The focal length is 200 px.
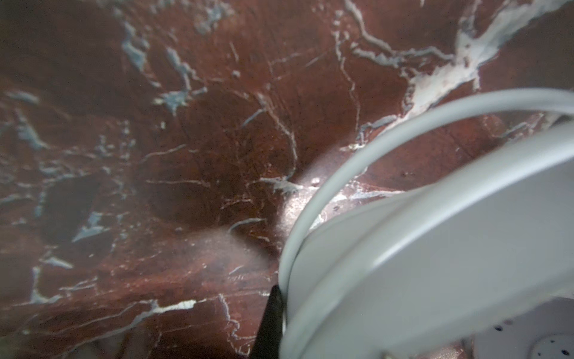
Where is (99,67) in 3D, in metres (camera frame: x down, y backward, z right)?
(-0.032, -0.061, -0.056)

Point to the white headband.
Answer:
(435,248)

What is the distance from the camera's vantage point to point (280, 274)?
8.5 centimetres

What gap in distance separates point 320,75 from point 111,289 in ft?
0.422

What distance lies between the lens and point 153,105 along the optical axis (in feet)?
0.222

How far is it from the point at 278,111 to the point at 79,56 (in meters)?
0.061

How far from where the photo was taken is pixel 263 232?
3.90 inches

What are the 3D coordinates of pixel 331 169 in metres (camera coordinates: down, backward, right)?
(-0.004, -0.092, 0.020)

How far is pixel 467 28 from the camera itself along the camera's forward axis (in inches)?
3.09

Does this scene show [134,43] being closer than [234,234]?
Yes

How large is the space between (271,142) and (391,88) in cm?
5.3

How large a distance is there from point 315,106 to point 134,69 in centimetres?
6.1

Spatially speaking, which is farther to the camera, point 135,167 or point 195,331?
point 195,331

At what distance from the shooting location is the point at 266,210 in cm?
9.4

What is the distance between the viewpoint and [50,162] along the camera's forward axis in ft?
0.224

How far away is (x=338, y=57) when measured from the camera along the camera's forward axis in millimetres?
73

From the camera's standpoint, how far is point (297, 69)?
7.2 centimetres

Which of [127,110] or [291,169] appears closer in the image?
[127,110]
